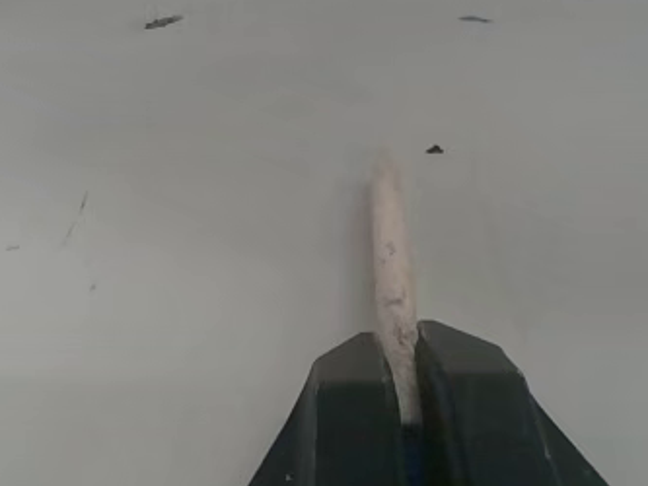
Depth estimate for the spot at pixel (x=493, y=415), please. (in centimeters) 7.1 cm
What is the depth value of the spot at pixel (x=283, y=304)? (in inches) 4.5 in
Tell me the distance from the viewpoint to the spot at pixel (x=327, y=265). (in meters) 0.118 m
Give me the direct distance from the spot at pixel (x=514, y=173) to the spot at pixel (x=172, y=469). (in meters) 0.072 m
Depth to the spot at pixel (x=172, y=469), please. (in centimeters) 10.1 cm
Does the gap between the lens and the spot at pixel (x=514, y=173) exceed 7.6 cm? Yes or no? Yes
